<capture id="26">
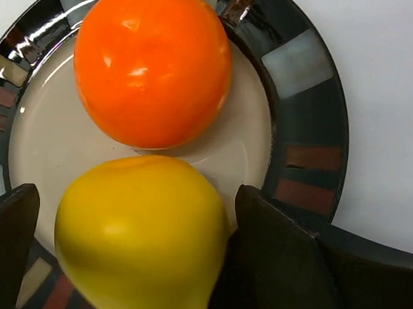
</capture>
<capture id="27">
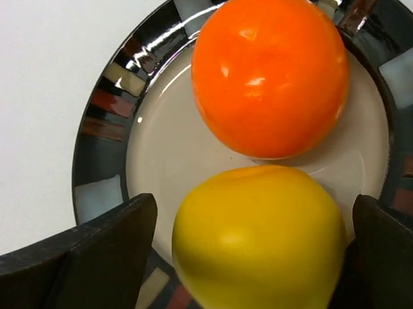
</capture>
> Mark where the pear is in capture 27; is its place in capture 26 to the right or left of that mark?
left
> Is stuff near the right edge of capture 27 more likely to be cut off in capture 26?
no
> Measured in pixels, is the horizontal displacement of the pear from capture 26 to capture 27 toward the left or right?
right
